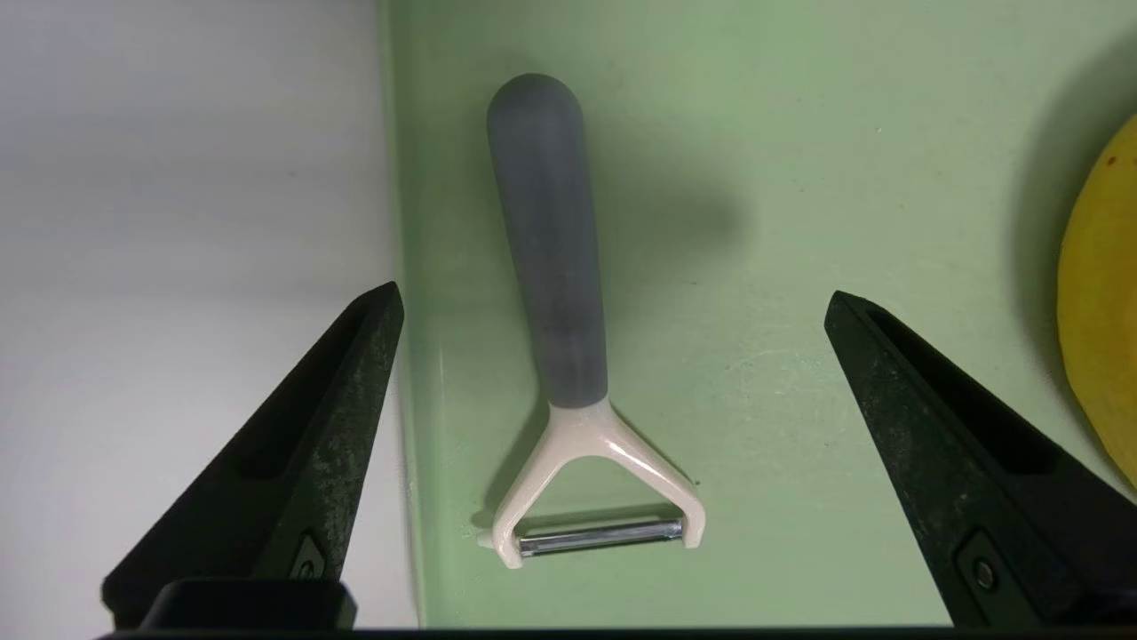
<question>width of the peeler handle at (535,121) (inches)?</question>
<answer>About 0.9 in</answer>
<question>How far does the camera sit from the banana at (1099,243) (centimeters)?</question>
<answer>About 14.1 cm</answer>
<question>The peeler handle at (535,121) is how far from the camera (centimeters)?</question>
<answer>About 13.5 cm</answer>
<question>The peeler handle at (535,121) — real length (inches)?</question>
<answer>About 3.4 in</answer>
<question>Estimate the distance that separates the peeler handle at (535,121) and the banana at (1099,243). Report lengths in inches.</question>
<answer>About 5.6 in</answer>
